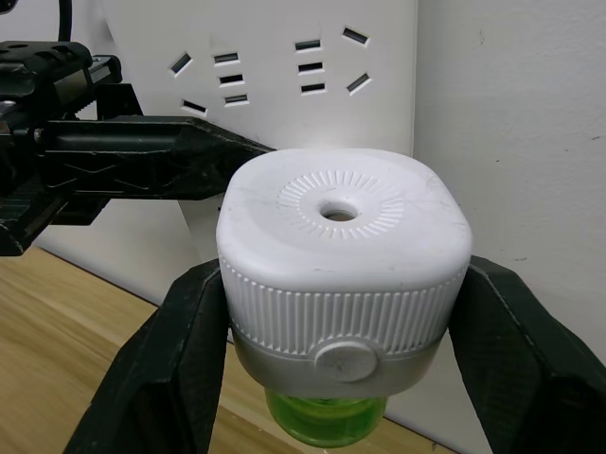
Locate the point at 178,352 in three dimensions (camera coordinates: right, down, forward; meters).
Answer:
(-0.021, 0.021, 0.062)

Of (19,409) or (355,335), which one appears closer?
(355,335)

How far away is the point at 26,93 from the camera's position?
113mm

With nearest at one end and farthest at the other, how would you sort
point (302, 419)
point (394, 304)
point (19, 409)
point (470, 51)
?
point (394, 304) < point (302, 419) < point (470, 51) < point (19, 409)

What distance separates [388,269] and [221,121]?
3.43 inches

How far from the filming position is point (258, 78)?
4.75 inches

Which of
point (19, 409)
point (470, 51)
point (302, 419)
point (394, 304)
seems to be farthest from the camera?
point (19, 409)

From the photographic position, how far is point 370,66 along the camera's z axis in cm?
11.6

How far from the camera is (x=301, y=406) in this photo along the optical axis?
98mm

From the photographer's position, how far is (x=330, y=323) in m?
0.07

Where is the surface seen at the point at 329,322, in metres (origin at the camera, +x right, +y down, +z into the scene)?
(0.005, 0.019, 0.072)

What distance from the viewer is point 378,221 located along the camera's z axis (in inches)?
3.22

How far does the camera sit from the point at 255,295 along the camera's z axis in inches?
2.84

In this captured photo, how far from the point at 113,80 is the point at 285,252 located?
13.9 centimetres

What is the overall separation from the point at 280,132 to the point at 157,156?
1.66 inches

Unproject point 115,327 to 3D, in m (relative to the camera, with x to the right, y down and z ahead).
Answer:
(-0.199, 0.108, 0.390)

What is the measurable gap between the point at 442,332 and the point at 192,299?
5.5cm

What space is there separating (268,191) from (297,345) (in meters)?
0.04

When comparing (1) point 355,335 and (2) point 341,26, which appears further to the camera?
(2) point 341,26

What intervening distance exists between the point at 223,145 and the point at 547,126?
0.373 ft

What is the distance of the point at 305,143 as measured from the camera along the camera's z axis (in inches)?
5.22

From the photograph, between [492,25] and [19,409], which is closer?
[492,25]

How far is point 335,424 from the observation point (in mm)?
103
